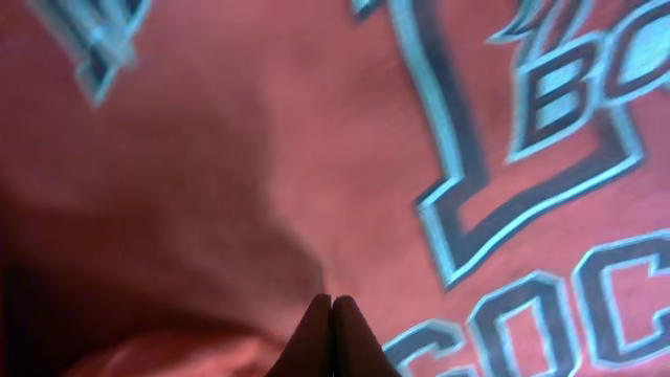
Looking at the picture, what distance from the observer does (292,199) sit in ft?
0.324

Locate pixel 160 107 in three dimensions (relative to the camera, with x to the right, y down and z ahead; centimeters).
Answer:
(-4.6, -2.2, 9.1)

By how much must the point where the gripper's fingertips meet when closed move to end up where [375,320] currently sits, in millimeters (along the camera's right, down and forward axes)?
(14, 9, 16)

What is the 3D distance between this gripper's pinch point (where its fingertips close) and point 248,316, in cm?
3.3

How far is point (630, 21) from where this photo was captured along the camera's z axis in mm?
83

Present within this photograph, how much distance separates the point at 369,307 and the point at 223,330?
0.050m

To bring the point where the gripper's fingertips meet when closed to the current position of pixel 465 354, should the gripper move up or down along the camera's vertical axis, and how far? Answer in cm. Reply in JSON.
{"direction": "down", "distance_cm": 2.2}

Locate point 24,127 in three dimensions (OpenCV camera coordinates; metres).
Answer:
(-0.086, -0.017, 0.094)

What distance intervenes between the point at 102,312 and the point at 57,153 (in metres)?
0.054

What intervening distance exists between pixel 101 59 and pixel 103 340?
0.093 metres

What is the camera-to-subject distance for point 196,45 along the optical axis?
0.085 metres

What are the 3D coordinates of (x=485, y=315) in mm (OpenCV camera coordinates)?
(50, 42, 110)

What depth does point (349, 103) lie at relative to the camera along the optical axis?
90mm

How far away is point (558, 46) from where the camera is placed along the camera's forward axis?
0.085 m

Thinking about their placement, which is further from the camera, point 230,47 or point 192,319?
point 192,319

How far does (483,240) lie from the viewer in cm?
10.2

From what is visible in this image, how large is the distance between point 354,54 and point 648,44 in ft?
0.241

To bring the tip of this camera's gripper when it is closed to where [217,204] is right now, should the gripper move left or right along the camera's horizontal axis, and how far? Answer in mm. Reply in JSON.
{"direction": "left", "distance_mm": 34}

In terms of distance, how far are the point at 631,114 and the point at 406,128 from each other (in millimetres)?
60

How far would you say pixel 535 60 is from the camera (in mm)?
86

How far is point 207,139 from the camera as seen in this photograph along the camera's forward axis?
94 millimetres

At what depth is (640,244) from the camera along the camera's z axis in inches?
4.01

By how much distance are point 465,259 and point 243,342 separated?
78 mm
